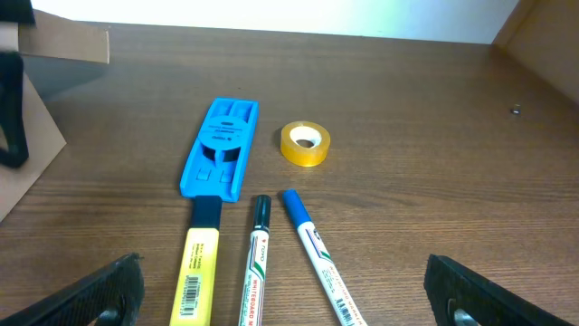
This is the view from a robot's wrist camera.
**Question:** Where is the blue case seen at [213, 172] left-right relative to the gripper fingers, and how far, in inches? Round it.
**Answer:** 3 in left

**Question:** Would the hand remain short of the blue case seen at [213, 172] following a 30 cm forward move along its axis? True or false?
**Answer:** False

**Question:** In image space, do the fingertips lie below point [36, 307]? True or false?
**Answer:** False

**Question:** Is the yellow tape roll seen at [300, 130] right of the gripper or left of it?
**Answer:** Right

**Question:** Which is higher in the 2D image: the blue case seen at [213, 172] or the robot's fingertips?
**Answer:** The blue case seen at [213, 172]

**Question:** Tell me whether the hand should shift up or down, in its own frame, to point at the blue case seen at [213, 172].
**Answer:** Down

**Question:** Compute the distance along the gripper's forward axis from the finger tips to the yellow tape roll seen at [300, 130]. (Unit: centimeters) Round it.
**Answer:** Around 25 cm

